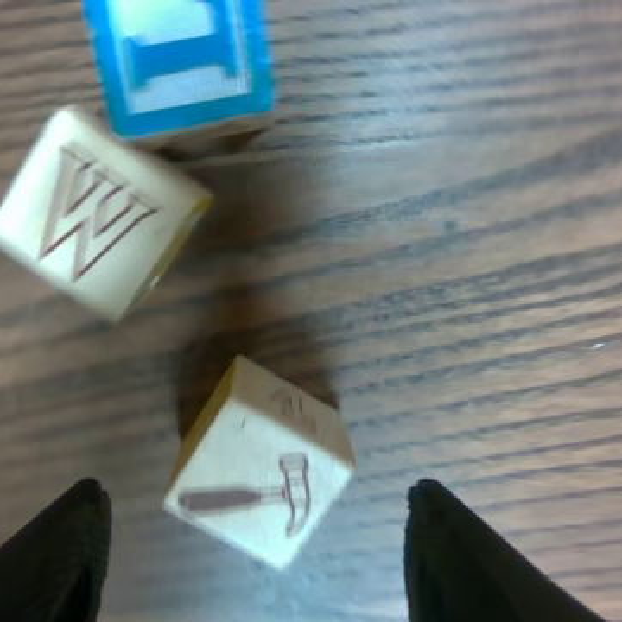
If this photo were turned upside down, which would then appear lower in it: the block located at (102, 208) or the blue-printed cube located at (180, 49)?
the blue-printed cube

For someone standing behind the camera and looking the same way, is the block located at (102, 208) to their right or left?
left

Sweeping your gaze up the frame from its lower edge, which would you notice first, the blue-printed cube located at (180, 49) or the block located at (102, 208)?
the block

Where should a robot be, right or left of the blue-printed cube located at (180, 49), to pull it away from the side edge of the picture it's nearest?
right

